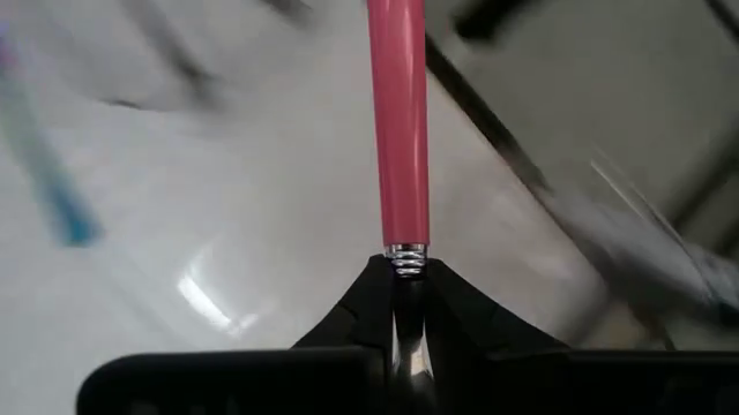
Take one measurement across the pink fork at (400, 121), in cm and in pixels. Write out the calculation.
Physical size ~ 1.4 cm
Edges: (375, 122), (426, 121)
Size in pixels = sqrt((426 - 375)**2 + (122 - 121)**2) = 51 px
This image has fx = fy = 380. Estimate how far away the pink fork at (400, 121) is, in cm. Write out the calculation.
Depth = focal length * physical size / size in pixels = 380 * 1.4 / 51 = 10.4 cm
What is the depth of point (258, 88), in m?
0.324
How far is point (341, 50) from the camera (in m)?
0.341
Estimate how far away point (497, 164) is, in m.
0.357
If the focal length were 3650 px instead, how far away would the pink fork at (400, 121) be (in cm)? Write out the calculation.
Depth = focal length * physical size / size in pixels = 3650 * 1.4 / 51 = 100.2 cm
